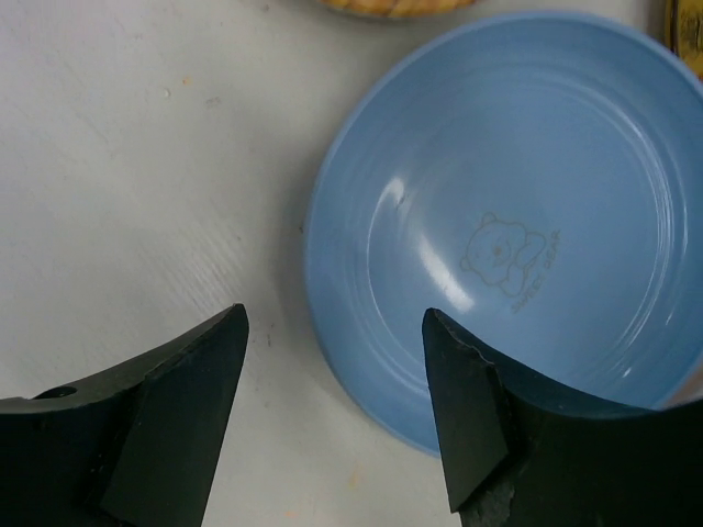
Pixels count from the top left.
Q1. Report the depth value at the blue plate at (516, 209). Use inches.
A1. 8.1 inches.

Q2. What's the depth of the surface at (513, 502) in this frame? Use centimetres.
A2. 7.0 centimetres.

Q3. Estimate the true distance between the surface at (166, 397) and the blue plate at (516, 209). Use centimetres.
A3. 17.6 centimetres.

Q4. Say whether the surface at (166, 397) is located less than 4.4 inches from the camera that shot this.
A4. Yes.

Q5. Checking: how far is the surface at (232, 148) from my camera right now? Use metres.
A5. 0.189 metres.

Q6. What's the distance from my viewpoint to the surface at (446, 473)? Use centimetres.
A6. 11.4 centimetres.

